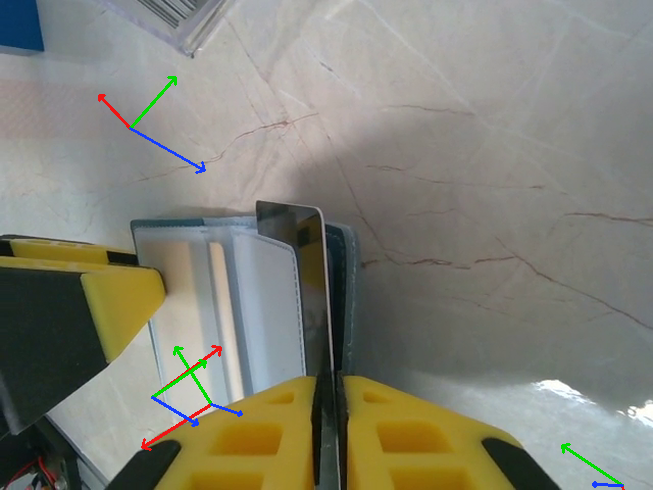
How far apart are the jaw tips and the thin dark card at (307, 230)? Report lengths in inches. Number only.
1.8
